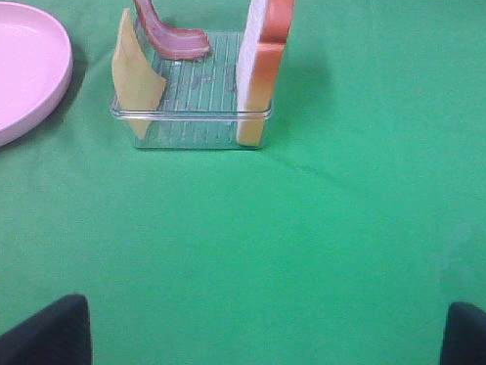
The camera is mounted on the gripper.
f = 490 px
versus the white bread slice @ column 272, row 8, the bacon strip @ column 176, row 43 in camera depth: farther
Moving the cheese slice @ column 139, row 87 over to the white bread slice @ column 272, row 8 requires a horizontal shift in the frame to the right.
Moving the white bread slice @ column 272, row 8 over to the bacon strip @ column 176, row 43 requires a horizontal shift in the frame to the left.
The cheese slice @ column 139, row 87 is the target; the vertical direction the white bread slice @ column 272, row 8 needs to travel in the image is down.
